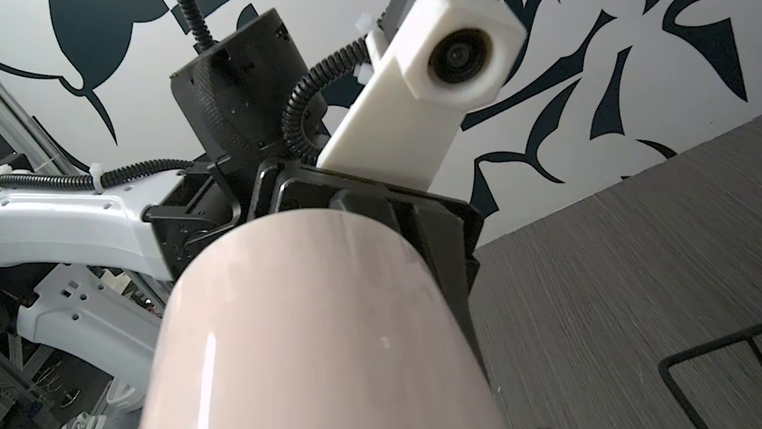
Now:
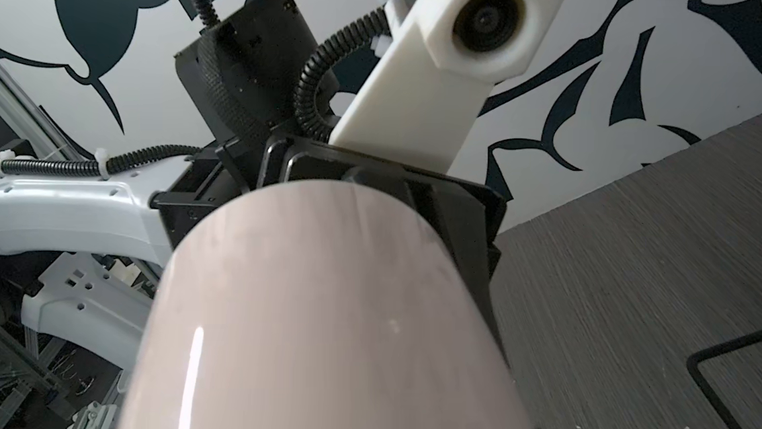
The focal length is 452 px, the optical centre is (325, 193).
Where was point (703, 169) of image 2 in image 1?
[677, 182]
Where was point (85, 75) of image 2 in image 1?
[79, 87]
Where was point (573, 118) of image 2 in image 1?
[556, 132]
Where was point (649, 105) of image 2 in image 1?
[627, 120]
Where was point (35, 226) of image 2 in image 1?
[31, 238]
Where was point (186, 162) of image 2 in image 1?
[178, 176]
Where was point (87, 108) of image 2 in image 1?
[80, 119]
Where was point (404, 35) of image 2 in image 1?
[384, 69]
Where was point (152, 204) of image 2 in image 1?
[144, 218]
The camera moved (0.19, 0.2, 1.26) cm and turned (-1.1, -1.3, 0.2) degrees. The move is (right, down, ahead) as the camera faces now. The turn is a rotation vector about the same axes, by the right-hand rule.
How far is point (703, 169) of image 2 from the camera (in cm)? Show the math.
Match in image 1: (677, 182)
Lens distortion: small
Corrected for the turn = (677, 182) rotated by (1.1, 1.3, -0.2) degrees = (694, 172)
Disparity in x = 694 - 703 = -9 px, too small to triangulate
Depth by eye ≈ 49.4 cm
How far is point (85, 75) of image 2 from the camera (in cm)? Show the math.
Match in image 1: (79, 87)
Lens distortion: small
Corrected for the turn = (79, 87) rotated by (1.1, 1.3, -0.2) degrees = (91, 80)
Disparity in x = 91 - 85 = 6 px, too small to triangulate
Depth by eye ≈ 63.3 cm
